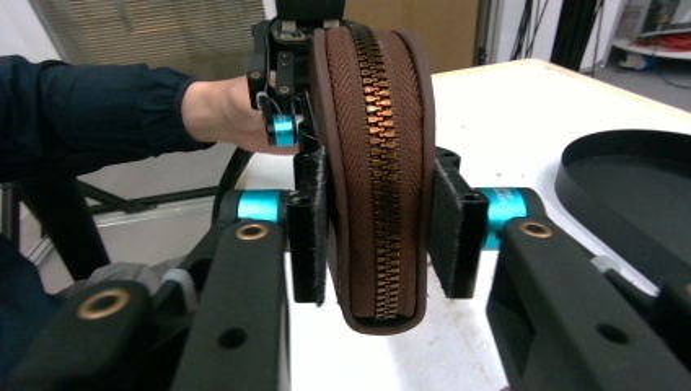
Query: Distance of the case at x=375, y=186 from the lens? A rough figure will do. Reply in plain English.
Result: The estimated depth of the case at x=375, y=186 from the camera is 95 millimetres.
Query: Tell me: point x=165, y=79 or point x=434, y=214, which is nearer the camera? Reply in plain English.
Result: Of point x=165, y=79 and point x=434, y=214, the shallower in depth is point x=434, y=214.
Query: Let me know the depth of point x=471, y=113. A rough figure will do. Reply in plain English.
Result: The distance from the camera to point x=471, y=113 is 487 millimetres.
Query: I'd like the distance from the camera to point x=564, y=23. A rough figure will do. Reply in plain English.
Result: Measured from the camera, point x=564, y=23 is 1229 millimetres away.
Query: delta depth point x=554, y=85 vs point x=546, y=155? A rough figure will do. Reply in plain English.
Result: Depth-wise, point x=554, y=85 exceeds point x=546, y=155 by 156 millimetres.
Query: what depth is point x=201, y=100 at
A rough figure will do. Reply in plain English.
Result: Point x=201, y=100 has a depth from the camera of 325 millimetres.
